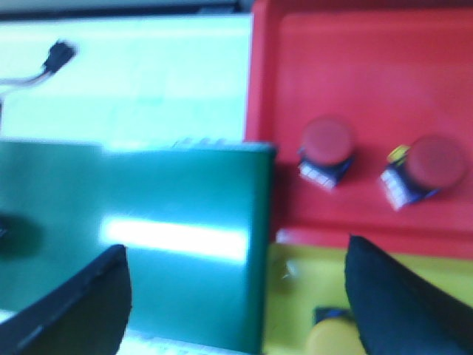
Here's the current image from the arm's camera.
To drag the yellow domed button at (335, 336) away from the round red domed button cap at (436, 160), should I pull it rightward in the picture?
A. yes B. no

B

If a vertical crop line were drawn between the yellow domed button at (335, 336) and the round red domed button cap at (436, 160), which side, left or right, should you keep to retain the round red domed button cap at (436, 160)?
A. left B. right

B

Suppose a fan blew on the red tray at (392, 69) from the side that faces the centre of the picture. Which way would it get pushed, left or right?
A. right B. left

A

With scissors working down from the picture's top, which of the yellow domed button at (335, 336) or the round red domed button cap at (436, 160) do they reach first?
A. the yellow domed button B. the round red domed button cap

B

If the camera pans left, does the red tray at (392, 69) leave the frame later or earlier than whatever is at the centre right now?
A. later B. earlier

B

